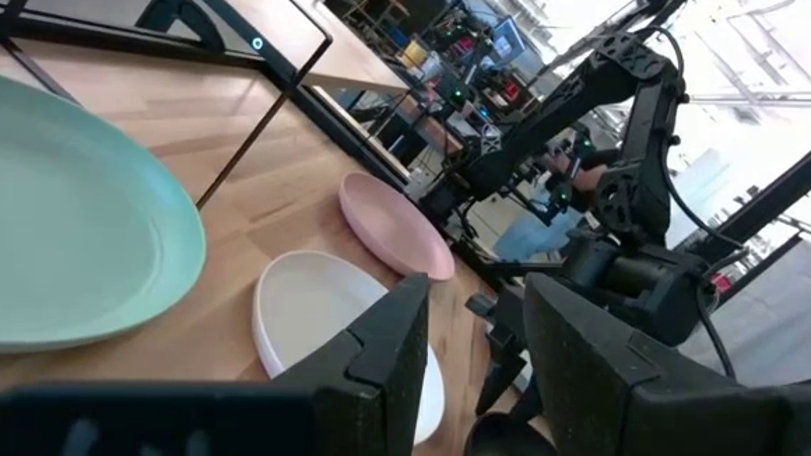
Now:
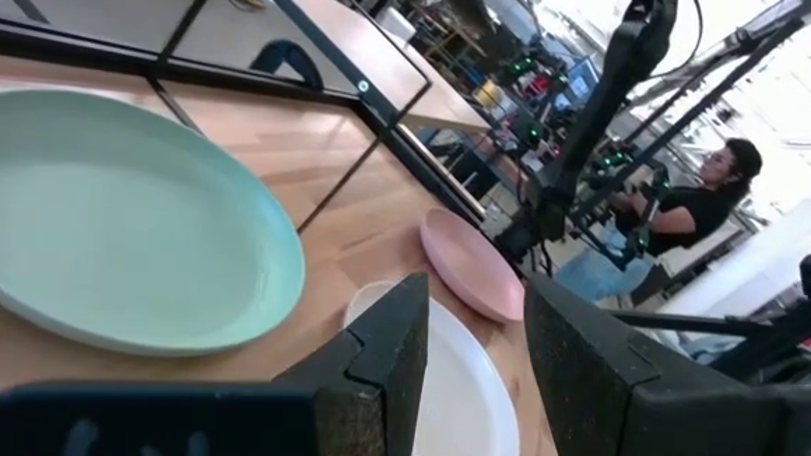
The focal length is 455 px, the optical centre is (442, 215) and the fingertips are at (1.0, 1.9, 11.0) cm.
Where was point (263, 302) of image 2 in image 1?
[158, 282]
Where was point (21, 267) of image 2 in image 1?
out of view
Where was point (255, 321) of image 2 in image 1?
[148, 302]
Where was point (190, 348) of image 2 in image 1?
[76, 338]
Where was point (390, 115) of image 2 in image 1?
[291, 75]
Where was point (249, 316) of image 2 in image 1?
[142, 298]
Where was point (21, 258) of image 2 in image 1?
out of view
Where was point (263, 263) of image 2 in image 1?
[157, 241]
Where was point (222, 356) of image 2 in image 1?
[113, 342]
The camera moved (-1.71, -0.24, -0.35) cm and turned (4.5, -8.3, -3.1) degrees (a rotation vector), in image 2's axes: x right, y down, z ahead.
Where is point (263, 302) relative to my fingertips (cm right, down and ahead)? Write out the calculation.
Match in image 1: (158, 282)
Lens distortion: small, but the point shifts too little to triangulate reliably
Depth by eye: about 30.1 cm
Right of the camera = (x - centre x) * depth / focal length = (263 - 442) * 30.1 / 455 = -11.8 cm
Down from the camera = (y - centre y) * depth / focal length = (302 - 215) * 30.1 / 455 = 5.8 cm
Offset = (right, down, depth) - fingertips = (-11.8, 5.8, 30.1) - (1.0, 1.9, 11.0) = (-12.8, 3.9, 19.1) cm
Between the fingers? no
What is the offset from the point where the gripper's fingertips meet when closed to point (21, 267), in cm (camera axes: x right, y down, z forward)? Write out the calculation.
Match in image 1: out of view, so can't triangulate
Depth by eye: about 22.1 cm
Right of the camera: about -20.8 cm
Down from the camera: about 2.6 cm
Offset = (right, down, depth) - fingertips = (-20.8, 2.6, 22.1) - (1.0, 1.9, 11.0) = (-21.8, 0.7, 11.1) cm
Between the fingers? no
